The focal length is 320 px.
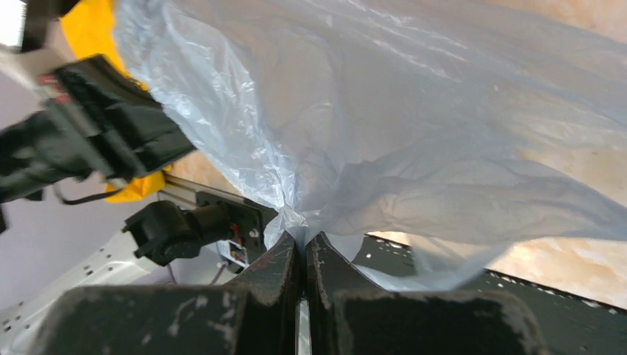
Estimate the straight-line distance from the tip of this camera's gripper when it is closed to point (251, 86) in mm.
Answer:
85

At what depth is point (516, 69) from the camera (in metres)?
0.223

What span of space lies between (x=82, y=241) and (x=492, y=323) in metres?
0.824

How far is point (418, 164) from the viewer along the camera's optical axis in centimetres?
24.7

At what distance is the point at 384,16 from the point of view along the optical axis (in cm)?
24.7

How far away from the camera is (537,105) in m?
0.222

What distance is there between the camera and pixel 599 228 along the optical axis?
0.219 m

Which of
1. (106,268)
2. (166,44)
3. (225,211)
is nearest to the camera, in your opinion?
(166,44)

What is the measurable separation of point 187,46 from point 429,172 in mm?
191

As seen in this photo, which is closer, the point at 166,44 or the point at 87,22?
the point at 166,44

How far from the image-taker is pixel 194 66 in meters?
0.189

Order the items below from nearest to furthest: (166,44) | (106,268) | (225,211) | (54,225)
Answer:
(166,44)
(106,268)
(225,211)
(54,225)

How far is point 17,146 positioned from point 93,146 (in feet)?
0.213

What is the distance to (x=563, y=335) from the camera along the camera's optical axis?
24.4 cm

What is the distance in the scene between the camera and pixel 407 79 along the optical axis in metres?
0.248

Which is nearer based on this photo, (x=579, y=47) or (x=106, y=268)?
(x=579, y=47)

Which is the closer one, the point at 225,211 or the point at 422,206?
the point at 422,206

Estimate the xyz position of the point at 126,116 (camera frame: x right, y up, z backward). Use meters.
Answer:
(-0.151, 0.051, -0.257)

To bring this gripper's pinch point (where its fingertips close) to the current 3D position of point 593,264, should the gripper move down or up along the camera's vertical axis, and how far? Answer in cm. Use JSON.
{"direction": "down", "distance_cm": 4.0}

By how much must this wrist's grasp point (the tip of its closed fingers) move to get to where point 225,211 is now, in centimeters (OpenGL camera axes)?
(-14.4, -3.3, -39.0)

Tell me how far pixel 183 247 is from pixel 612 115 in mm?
477

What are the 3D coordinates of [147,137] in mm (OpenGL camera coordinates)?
(-142, 36, -272)

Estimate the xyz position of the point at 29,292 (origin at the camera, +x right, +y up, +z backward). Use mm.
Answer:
(-549, -218, -610)

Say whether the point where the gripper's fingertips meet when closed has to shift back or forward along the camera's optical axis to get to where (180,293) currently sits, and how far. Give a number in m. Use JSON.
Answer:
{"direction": "back", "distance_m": 0.116}

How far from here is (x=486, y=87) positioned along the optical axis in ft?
0.763

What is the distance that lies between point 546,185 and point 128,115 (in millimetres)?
327

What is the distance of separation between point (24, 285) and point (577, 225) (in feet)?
2.784
